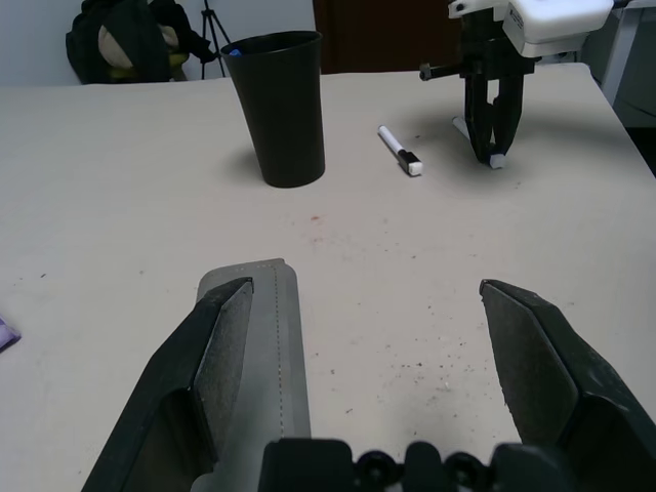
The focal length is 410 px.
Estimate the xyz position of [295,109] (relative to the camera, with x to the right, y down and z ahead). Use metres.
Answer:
(-0.025, -0.109, 0.316)

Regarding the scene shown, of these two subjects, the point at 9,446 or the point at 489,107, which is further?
the point at 489,107

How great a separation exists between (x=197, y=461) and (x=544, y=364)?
0.074m

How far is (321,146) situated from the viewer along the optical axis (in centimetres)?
36.0

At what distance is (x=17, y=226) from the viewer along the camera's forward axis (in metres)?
0.369

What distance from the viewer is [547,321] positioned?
0.088 m

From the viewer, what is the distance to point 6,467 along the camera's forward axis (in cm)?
18.3

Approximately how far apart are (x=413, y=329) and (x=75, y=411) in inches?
7.12

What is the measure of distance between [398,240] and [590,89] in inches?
14.16

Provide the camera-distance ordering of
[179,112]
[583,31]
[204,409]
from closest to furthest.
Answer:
1. [204,409]
2. [583,31]
3. [179,112]

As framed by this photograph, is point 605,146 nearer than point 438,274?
No

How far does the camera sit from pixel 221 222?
1.081ft

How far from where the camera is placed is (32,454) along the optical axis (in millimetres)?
187

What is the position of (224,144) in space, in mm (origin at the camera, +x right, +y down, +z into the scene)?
(-120, -121, 468)

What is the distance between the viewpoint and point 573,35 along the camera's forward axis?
0.761 ft

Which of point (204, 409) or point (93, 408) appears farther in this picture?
point (93, 408)

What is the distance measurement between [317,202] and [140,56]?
1.474m

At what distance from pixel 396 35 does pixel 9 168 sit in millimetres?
1774

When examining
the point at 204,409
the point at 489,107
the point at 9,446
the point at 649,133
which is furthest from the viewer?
the point at 649,133

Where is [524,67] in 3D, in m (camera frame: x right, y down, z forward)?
(0.144, -0.132, 0.289)

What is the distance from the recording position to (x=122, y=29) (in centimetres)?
145.1

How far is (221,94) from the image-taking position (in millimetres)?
640

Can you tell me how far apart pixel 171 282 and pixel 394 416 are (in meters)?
0.177
